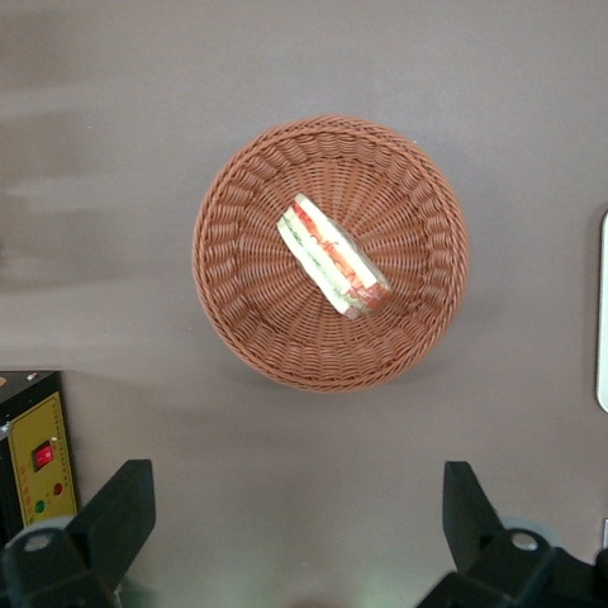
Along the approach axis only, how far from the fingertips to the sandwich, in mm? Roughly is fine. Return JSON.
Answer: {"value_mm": 318}
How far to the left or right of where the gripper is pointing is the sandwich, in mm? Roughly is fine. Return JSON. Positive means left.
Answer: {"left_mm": -10}
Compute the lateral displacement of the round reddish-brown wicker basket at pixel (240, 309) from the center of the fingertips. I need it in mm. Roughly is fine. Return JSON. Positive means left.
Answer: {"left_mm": 100}
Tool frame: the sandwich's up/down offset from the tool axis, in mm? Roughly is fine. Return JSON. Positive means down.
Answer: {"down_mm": -52}
